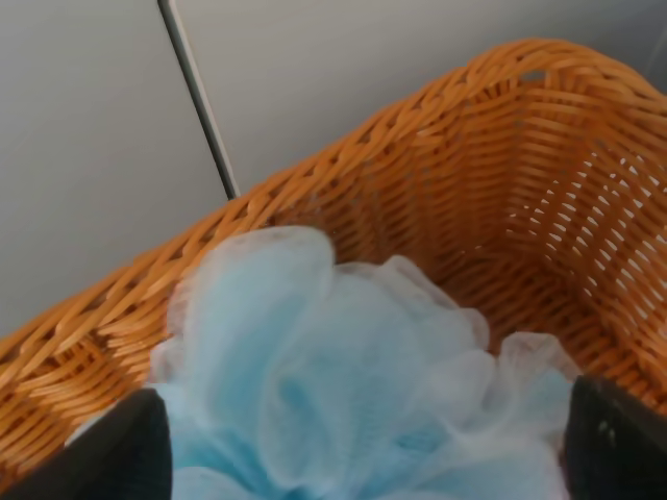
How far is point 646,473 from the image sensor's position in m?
0.093

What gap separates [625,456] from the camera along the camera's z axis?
3.91 inches

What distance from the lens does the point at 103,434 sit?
10.1 cm

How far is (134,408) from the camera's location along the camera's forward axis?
0.110 metres
